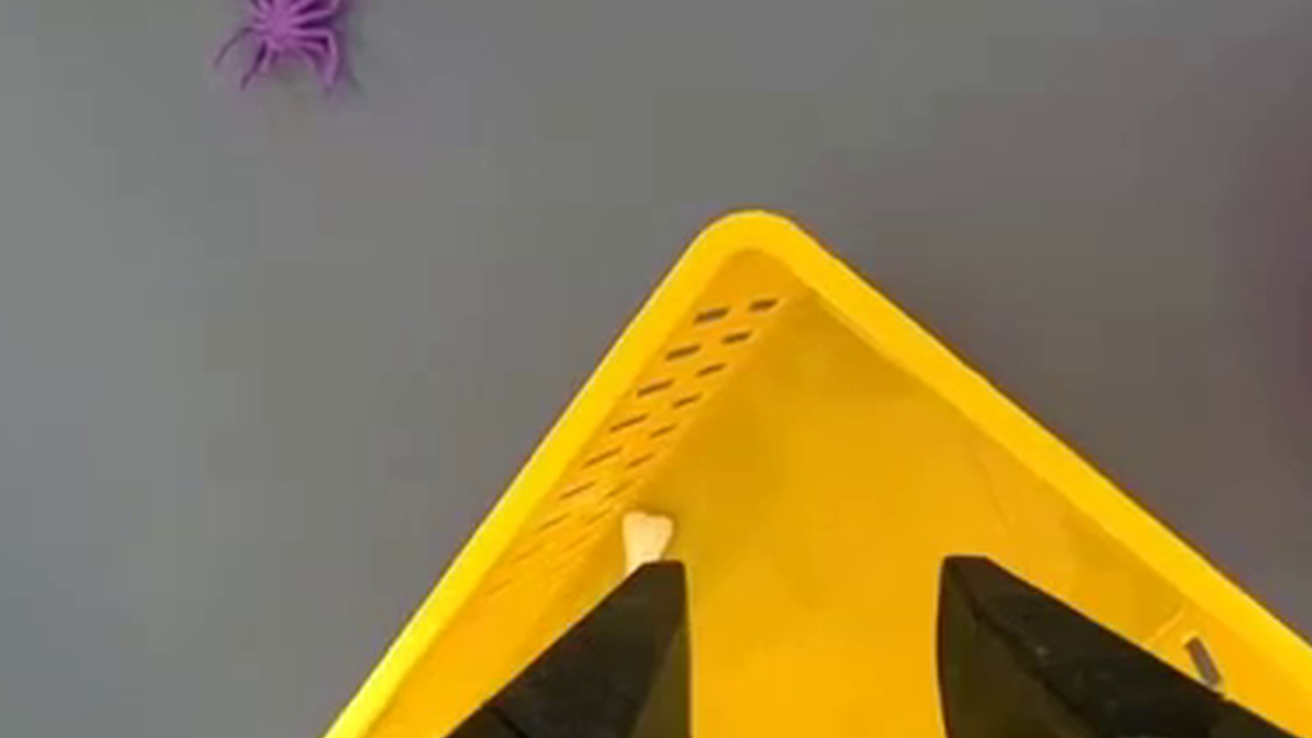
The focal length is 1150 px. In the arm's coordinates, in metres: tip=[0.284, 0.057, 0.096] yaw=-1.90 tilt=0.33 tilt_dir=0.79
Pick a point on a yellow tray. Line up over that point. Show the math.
Yellow tray: pixel (781, 421)
Where the gripper would land: (925, 425)
Error right in the image ~ -0.025 m
Error up in the image ~ 0.000 m
Image right, in the arm's axes = (cos(yaw), sin(yaw)) = (cos(-1.90), sin(-1.90)) = (-0.323, -0.946)
Image up, in the arm's axes = (-sin(yaw), cos(yaw)) = (0.946, -0.323)
Move = error right * image right + error up * image up = -0.025 * (-0.323, -0.946) + 0.000 * (0.946, -0.323) = (0.008, 0.024) m
Goal = tip + move = (0.284, 0.057) + (0.008, 0.024) = (0.292, 0.081) m
Distance to move = sqrt(0.008**2 + 0.024**2) = 0.025 m
Lined up to begin with (within 0.02 m)? 0.025 >= 0.02, so no
